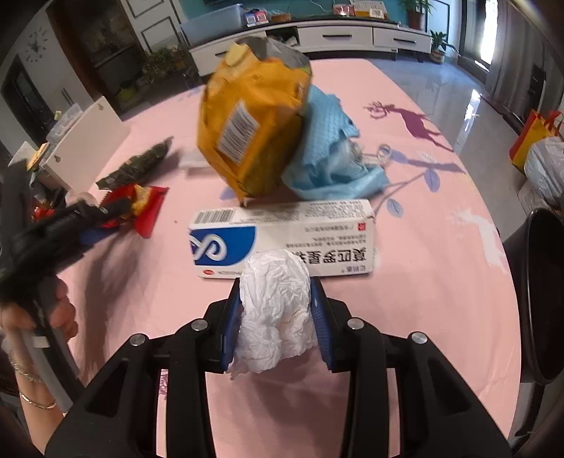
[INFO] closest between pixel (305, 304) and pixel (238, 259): pixel (305, 304)
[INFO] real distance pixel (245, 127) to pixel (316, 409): 0.17 m
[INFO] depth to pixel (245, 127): 0.09 m
